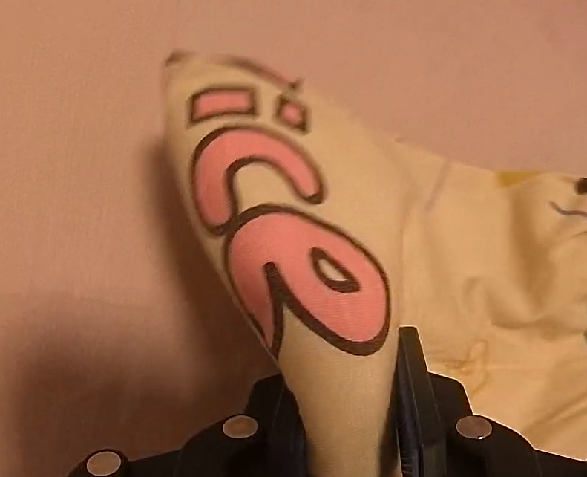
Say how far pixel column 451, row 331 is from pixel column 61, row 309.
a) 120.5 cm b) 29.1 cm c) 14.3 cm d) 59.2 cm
c

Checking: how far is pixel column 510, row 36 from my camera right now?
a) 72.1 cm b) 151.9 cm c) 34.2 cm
c

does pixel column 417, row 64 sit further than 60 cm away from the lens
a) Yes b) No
b

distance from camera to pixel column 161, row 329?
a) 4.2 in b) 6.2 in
b

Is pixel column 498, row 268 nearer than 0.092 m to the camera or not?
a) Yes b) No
b

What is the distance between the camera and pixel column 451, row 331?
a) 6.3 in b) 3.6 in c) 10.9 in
a

